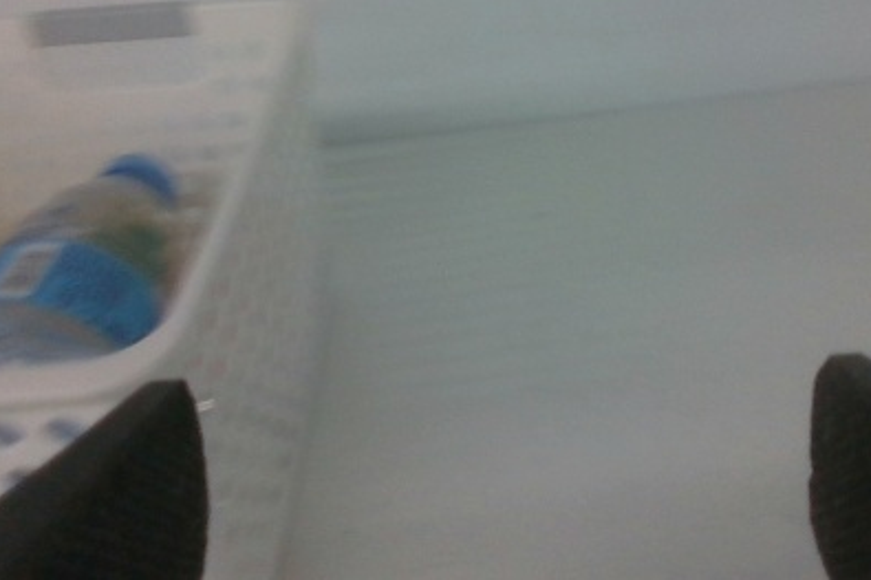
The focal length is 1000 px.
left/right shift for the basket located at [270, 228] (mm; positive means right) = -77
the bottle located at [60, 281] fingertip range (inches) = 10.4
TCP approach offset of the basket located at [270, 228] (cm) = 21.5
